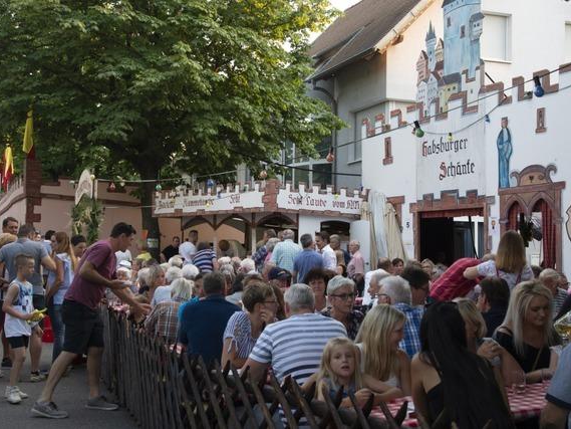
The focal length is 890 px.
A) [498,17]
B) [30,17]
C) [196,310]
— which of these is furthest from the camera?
[30,17]

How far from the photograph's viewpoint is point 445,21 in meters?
20.2

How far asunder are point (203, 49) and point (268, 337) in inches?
896

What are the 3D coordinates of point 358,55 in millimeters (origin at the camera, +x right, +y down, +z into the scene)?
(2231, -4830, 26938)

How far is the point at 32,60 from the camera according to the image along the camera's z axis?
2720 centimetres

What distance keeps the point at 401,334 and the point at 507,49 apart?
1690cm

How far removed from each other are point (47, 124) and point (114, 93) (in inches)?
107

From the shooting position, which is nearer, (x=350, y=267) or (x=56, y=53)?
(x=350, y=267)

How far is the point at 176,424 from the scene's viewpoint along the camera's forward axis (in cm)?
610

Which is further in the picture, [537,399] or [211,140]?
[211,140]

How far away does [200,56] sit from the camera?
27.2 metres

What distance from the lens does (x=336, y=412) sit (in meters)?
3.68

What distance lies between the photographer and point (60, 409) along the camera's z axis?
28.8 ft

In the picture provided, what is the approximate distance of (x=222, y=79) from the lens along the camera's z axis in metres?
27.0

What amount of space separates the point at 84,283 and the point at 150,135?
20109 millimetres

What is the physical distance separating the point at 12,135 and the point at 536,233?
1948 cm

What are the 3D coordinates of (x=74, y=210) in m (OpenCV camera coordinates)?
(-5.45, -0.10, 23.01)

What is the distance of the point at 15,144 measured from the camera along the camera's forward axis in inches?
1232

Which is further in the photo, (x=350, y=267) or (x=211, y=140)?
(x=211, y=140)

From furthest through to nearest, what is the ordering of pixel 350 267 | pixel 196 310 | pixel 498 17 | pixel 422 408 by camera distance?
1. pixel 498 17
2. pixel 350 267
3. pixel 196 310
4. pixel 422 408

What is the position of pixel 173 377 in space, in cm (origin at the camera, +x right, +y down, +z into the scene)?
(-77, 111, 607)

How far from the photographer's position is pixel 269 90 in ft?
91.6

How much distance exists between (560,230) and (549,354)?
421 inches
